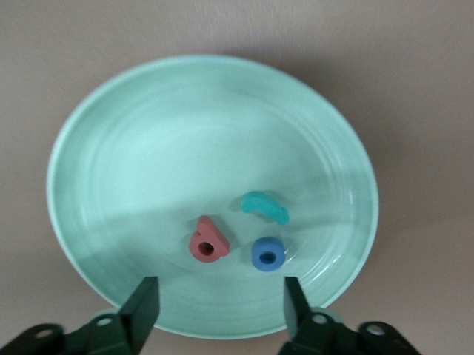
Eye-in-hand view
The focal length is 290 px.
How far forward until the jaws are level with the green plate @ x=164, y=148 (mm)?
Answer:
18
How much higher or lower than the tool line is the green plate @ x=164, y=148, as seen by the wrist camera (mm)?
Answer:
up: 81
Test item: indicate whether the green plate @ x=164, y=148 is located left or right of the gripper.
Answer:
left
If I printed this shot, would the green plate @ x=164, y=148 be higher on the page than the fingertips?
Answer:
yes
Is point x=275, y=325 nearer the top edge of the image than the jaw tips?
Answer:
no
